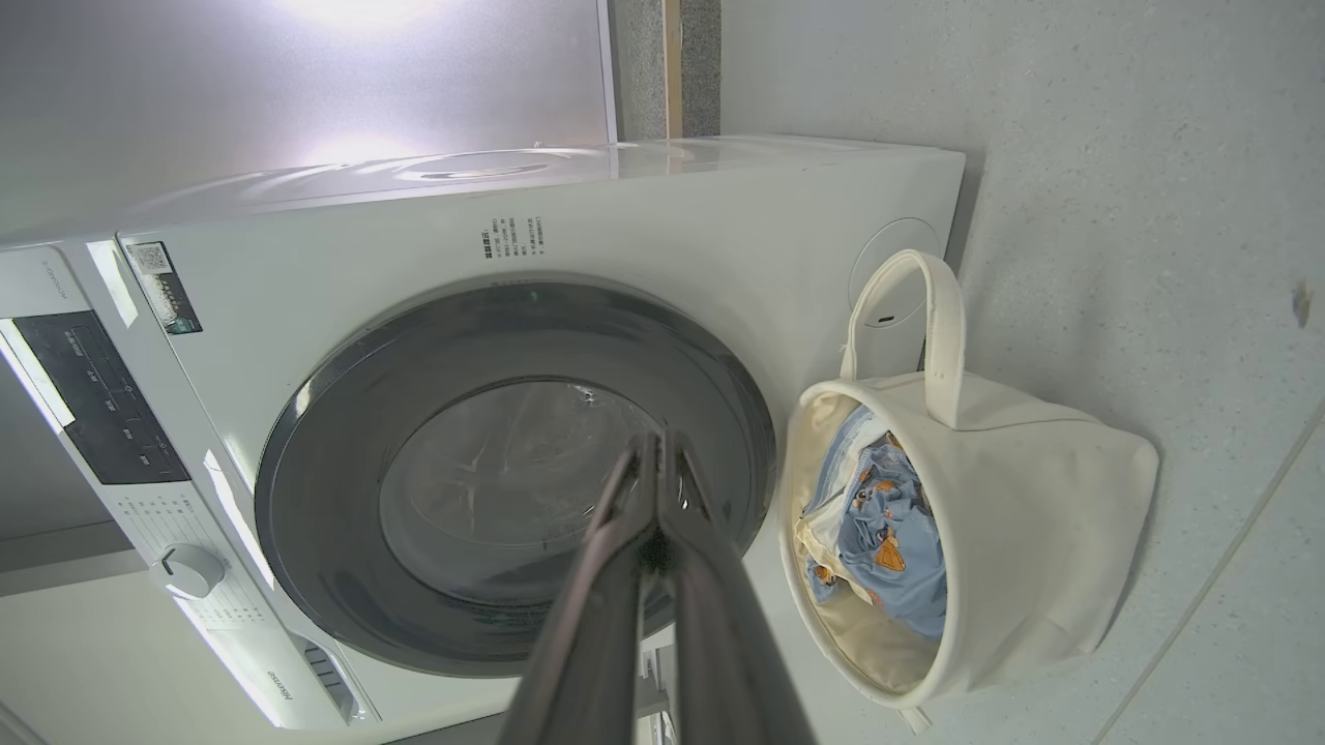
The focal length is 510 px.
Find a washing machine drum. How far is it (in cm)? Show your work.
Location: (452, 430)
Endpoints: (285, 588), (725, 347)
Span in the image = sqrt((725 - 285)**2 + (588 - 347)**2) = 502 px
Real span ~ 45.2 cm
Depth = focal length * real span / span in the image = 510 * 45.2 / 502 = 45.9 cm
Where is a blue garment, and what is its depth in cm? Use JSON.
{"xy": [890, 546], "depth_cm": 41.9}
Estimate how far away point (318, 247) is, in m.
0.36
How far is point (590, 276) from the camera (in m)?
0.42
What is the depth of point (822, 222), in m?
0.46
